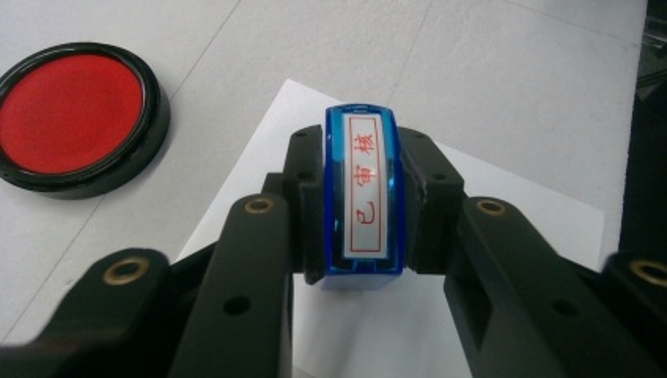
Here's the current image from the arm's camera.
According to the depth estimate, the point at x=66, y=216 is 13.4 cm from the camera.
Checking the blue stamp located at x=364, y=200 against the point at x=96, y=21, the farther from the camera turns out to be the point at x=96, y=21.
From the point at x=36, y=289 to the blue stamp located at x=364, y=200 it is 12.7 cm.
